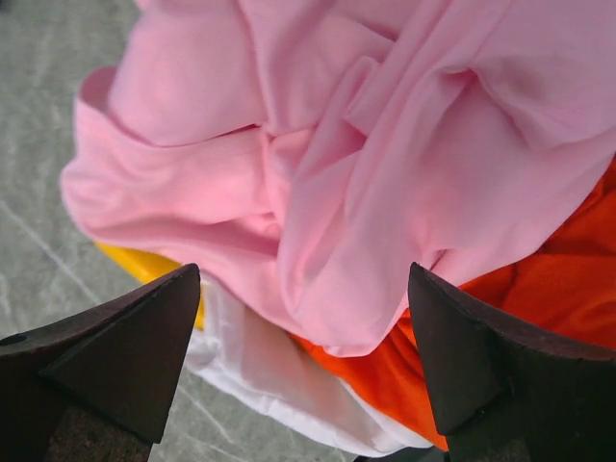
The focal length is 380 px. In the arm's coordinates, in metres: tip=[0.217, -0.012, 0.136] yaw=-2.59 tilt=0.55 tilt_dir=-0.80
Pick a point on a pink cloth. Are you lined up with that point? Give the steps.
Pink cloth: pixel (302, 148)
Where the gripper would land: (317, 237)
Offset right in the picture ≈ -0.010 m
Offset up in the picture ≈ 0.040 m
Picture right, in the arm's axes = (cos(yaw), sin(yaw)) = (cos(-2.59), sin(-2.59)) = (-0.852, -0.524)
Picture up, in the arm's axes = (-sin(yaw), cos(yaw)) = (0.524, -0.852)
Move = offset right × picture right + offset up × picture up = -0.010 × (-0.852, -0.524) + 0.040 × (0.524, -0.852) = (0.029, -0.029) m
New position = tip + move = (0.217, -0.012) + (0.029, -0.029) = (0.246, -0.041) m
Length of the move = √(0.029² + (-0.029)²) = 0.041 m
Lined up (within 0.02 m)? 0.041 ≥ 0.02, so no
